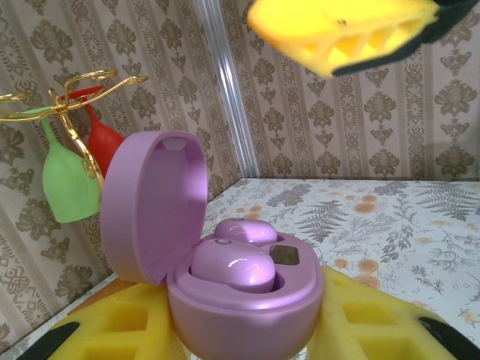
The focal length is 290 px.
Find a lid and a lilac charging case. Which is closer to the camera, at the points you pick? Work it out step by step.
Lid: pixel (154, 206), depth ≈ 7.8 cm
Lilac charging case: pixel (247, 322), depth ≈ 5.6 cm
Compare the depths: 5.6 < 7.8
Answer: lilac charging case
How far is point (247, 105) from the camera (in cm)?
86.2
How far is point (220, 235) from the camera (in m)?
0.093
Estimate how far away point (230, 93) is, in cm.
85.3
